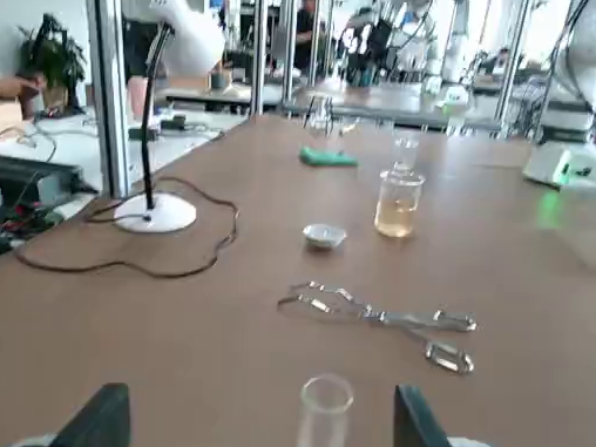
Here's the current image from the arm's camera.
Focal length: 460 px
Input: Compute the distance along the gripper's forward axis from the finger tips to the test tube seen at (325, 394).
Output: Approx. 0.008m.
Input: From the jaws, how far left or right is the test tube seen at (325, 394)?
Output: Right 0.021m.
